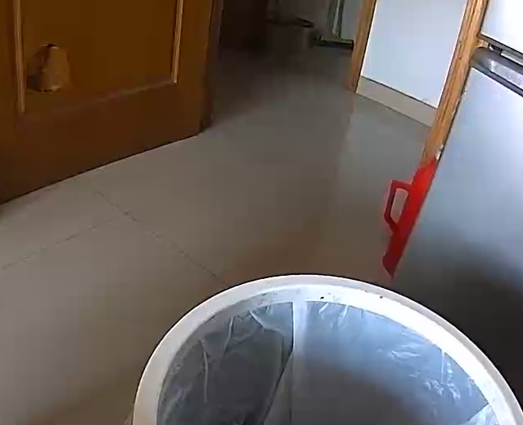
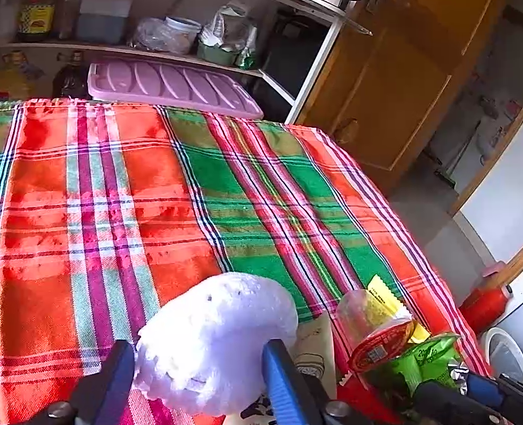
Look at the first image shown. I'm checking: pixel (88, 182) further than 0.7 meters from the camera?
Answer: Yep
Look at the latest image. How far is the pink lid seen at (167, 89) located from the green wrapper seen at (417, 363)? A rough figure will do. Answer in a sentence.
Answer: That's roughly 0.9 meters.
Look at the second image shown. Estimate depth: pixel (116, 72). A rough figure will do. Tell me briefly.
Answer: Around 0.9 meters.
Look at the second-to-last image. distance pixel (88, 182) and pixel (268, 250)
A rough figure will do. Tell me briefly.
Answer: Somewhere around 0.5 meters.
